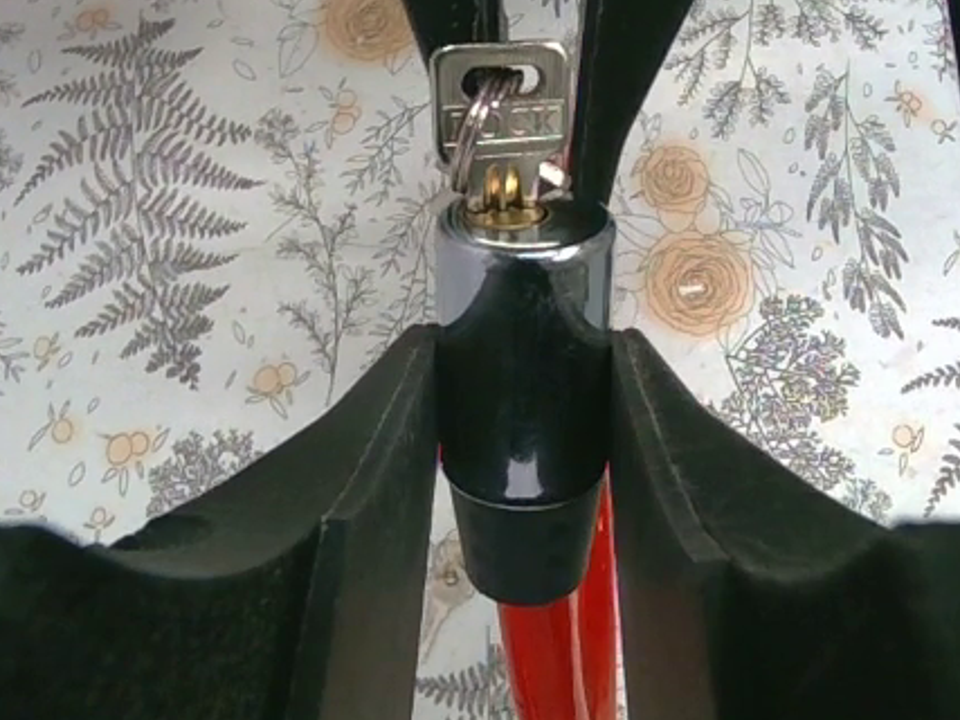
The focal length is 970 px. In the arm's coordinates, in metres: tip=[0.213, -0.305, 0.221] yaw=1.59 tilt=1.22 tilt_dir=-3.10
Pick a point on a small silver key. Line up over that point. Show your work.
Small silver key: pixel (493, 149)
Where the gripper would land: (527, 343)
Error right in the image ≈ -0.003 m
Error up in the image ≈ 0.019 m
Image right, in the arm's axes = (cos(yaw), sin(yaw)) = (cos(1.59), sin(1.59)) = (-0.019, 1.000)
Image up, in the arm's axes = (-sin(yaw), cos(yaw)) = (-1.000, -0.019)
Move = error right × image right + error up × image up = -0.003 × (-0.019, 1.000) + 0.019 × (-1.000, -0.019) = (-0.019, -0.003) m
Target = tip + move = (0.213, -0.305) + (-0.019, -0.003) = (0.194, -0.308) m
Distance to move = √((-0.019)² + (-0.003)²) = 0.019 m
Lined up already (within 0.02 m)? 0.019 < 0.02, so yes
